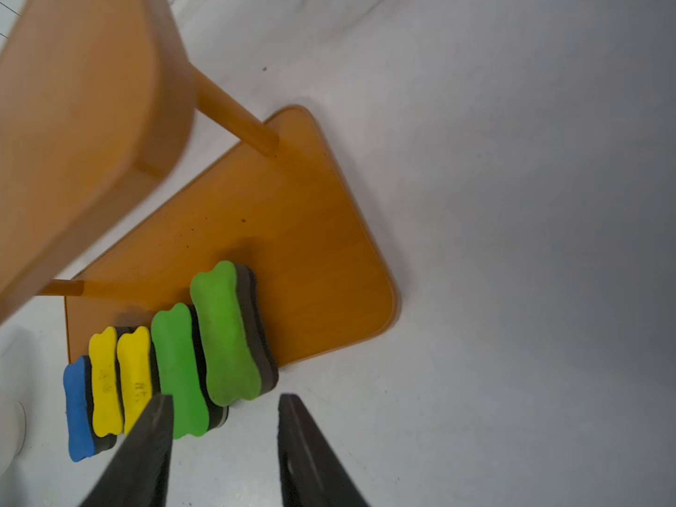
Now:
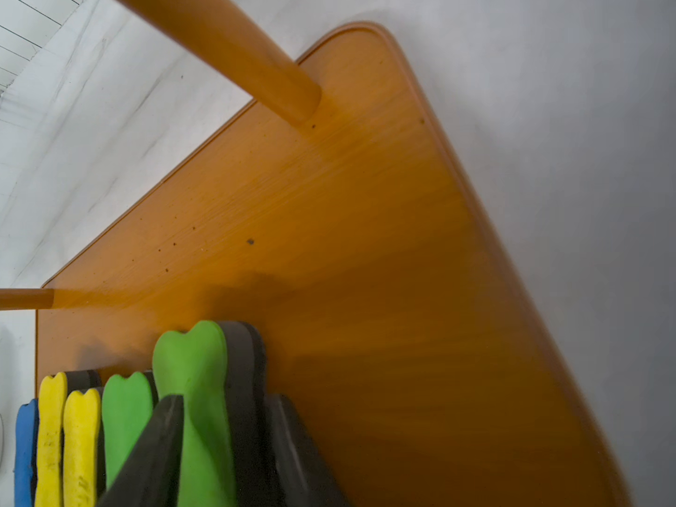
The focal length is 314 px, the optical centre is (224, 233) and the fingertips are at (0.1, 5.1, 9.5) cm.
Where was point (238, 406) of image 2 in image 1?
[245, 298]
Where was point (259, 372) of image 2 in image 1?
[252, 287]
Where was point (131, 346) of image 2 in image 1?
[162, 301]
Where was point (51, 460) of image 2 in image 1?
[107, 386]
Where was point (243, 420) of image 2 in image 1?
[247, 307]
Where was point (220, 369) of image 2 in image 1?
[233, 282]
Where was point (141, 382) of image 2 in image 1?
[182, 307]
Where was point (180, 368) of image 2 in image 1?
[209, 289]
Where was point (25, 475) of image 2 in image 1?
[80, 408]
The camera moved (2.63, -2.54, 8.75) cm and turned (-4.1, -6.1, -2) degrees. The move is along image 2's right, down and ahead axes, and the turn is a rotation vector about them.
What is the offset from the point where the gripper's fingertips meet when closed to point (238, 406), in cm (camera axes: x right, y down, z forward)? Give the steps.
Match in image 1: (245, 298)
Lens distortion: small
With the camera's turn undone = (245, 298) rotated by (4.1, 6.1, 2) degrees = (277, 277)
Shift in y = 277 - 406 = -129 px
Pixels from centre = 277 - 233 = 44 px
Depth = (focal length * move down - pixels from centre * move ahead) / shift = (314 * (-2.54) - 44 * 8.75) / (-129) = (-797.56 - 385) / (-129) = -1182.56 / (-129) = 9.2 cm
Right of the camera: about 0.4 cm
Down from the camera: about 4.7 cm
From the fingertips = (right, down, depth) - fingertips = (0.4, 4.7, 9.2) - (0.1, 5.1, 9.5) = (0.3, -0.4, -0.3) cm
Between the fingers? yes
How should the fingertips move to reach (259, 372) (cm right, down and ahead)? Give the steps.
Match in image 1: (252, 287)
Lens distortion: small
With the camera's turn undone = (252, 287) rotated by (4.1, 6.1, 2) degrees = (284, 266)
Shift in y = 266 - 372 = -106 px
Pixels from centre = 266 - 233 = 33 px
Depth = (focal length * move down - pixels from centre * move ahead) / shift = (314 * (-2.54) - 33 * 8.75) / (-106) = (-797.56 - 288.75) / (-106) = -1086.31 / (-106) = 10.2 cm
Right of the camera: about 1.2 cm
Down from the camera: about 4.3 cm
From the fingertips = (right, down, depth) - fingertips = (1.2, 4.3, 10.2) - (0.1, 5.1, 9.5) = (1.1, -0.8, 0.7) cm
Between the fingers? maybe
